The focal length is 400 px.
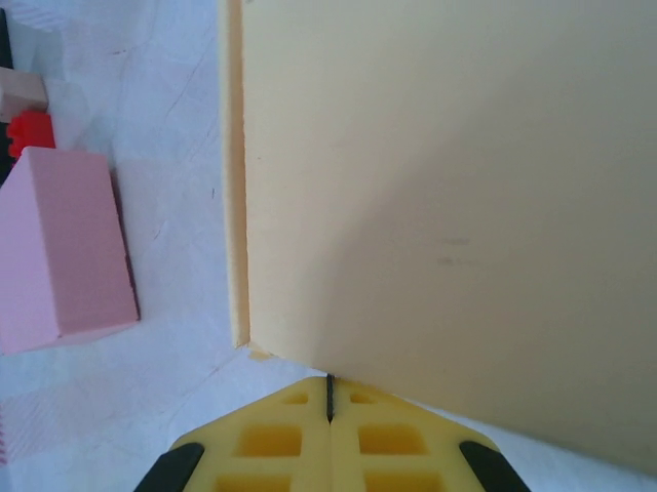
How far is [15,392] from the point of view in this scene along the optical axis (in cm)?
45.8

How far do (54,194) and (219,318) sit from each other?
0.118 meters

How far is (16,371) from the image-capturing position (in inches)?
17.82

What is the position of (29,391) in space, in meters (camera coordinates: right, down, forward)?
(-0.308, 0.151, 0.418)

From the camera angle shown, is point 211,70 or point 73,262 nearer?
point 211,70

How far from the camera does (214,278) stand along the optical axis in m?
0.183

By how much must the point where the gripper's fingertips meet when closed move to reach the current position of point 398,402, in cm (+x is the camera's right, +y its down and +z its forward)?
(1.3, -0.6, -1.7)

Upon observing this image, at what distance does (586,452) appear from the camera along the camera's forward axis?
0.294 ft

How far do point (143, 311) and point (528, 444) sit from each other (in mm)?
205

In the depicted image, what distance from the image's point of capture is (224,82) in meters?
0.168

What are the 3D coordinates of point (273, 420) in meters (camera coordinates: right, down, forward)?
(-0.009, 0.030, 0.070)

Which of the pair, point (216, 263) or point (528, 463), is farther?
point (216, 263)

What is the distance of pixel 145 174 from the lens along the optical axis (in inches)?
8.71

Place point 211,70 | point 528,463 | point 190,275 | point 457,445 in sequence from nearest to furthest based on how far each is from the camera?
point 457,445 → point 528,463 → point 211,70 → point 190,275

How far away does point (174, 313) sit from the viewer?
209 mm

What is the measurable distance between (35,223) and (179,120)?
0.096 meters

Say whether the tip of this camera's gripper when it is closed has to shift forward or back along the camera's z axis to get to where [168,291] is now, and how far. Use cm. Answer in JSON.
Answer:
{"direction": "forward", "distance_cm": 11.8}

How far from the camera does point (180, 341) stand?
0.675ft

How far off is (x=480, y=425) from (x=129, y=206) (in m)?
0.214

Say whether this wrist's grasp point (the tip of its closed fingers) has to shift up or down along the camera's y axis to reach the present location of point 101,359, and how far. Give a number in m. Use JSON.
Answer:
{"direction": "down", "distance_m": 0.043}

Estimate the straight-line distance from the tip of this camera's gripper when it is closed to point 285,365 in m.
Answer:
0.064

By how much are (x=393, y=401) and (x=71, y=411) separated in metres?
0.355

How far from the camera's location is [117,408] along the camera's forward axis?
0.873 feet

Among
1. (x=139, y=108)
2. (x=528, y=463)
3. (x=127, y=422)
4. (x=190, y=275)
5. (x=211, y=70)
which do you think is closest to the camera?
(x=528, y=463)

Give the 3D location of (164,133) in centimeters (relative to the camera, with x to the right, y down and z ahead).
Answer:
(-8.1, -5.8, 20.5)

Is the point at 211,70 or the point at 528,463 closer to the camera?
the point at 528,463

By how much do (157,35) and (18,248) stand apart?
0.147 metres
